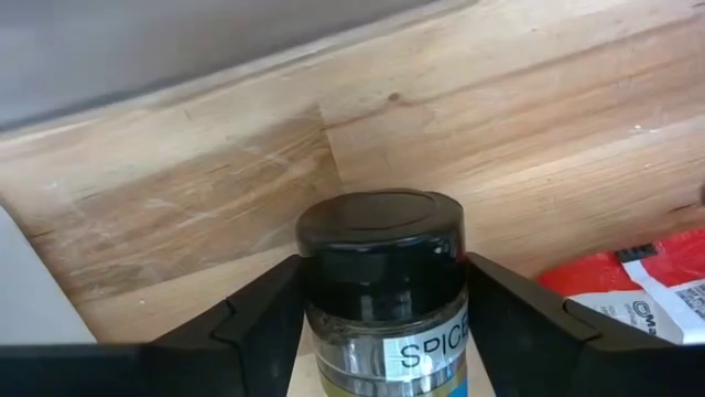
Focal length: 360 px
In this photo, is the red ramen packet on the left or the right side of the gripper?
right
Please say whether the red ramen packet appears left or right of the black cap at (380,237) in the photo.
right
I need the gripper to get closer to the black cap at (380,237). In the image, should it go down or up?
up
